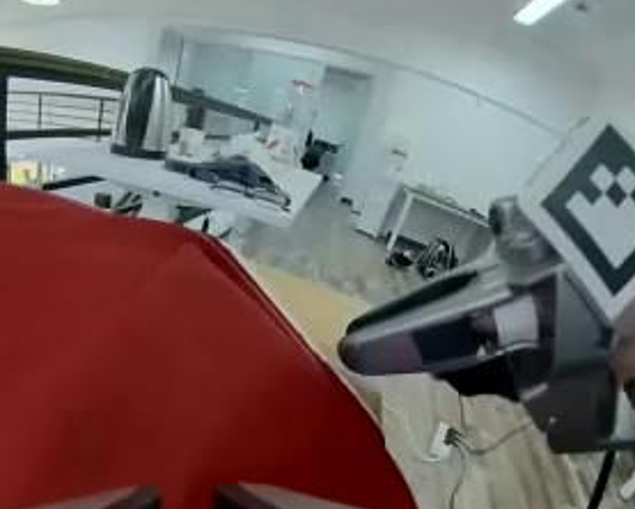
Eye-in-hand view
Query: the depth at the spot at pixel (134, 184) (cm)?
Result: 60.6cm
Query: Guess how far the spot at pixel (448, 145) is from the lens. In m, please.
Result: 4.613m
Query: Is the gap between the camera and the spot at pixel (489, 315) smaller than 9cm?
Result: no
